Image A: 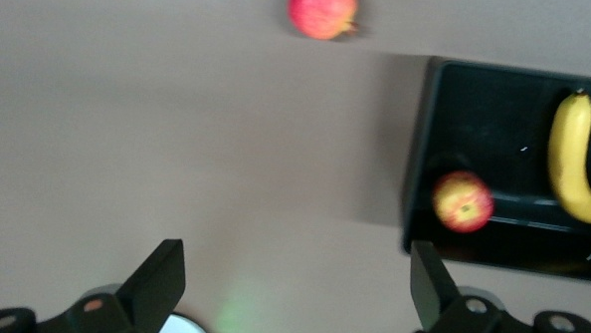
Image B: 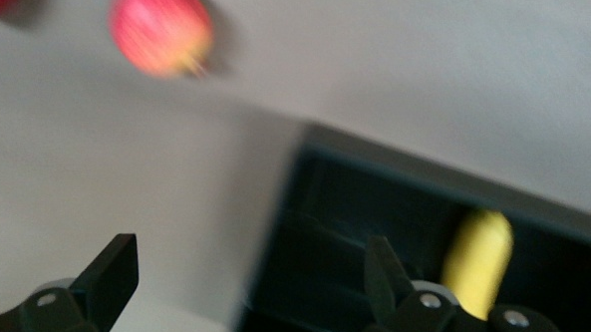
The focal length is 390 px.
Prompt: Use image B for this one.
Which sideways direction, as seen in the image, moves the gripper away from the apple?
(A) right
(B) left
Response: A

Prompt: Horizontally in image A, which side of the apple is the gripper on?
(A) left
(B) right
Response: A

